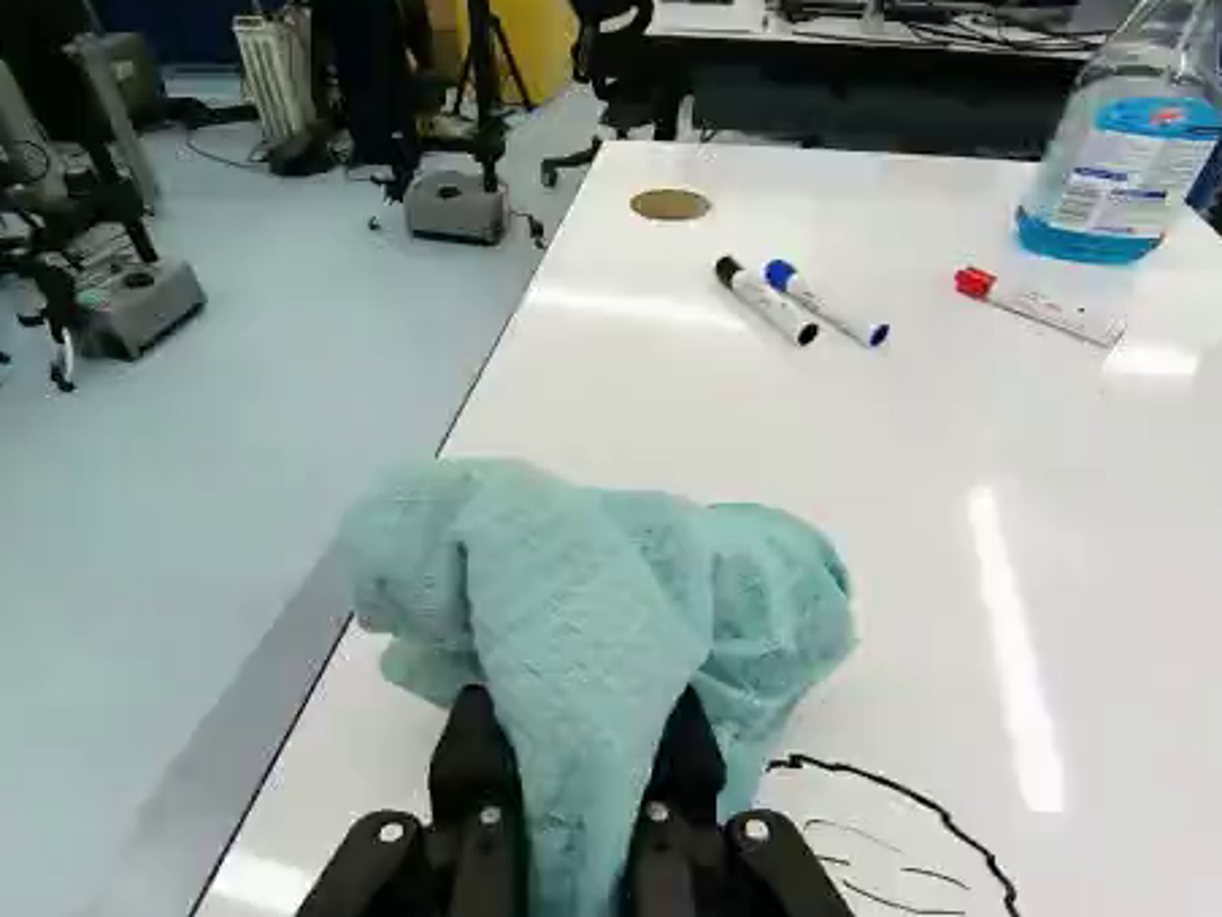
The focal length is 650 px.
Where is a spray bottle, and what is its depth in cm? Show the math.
Pixel: (1134, 139)
Edge pixels: (1085, 68), (1219, 132)
Size in pixels = sqrt((1219 - 1085)^2 + (132 - 68)^2) = 148 px
Actual size: about 10.7 cm
Distance = focal length * actual size / size in pixels = 650 * 10.7 / 148 = 47.0 cm
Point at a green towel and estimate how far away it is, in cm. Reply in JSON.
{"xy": [598, 615], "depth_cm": 14.5}
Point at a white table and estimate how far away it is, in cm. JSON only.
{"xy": [1193, 669], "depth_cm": 27.7}
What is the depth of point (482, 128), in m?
2.111
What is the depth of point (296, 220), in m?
2.562
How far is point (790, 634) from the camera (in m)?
0.189
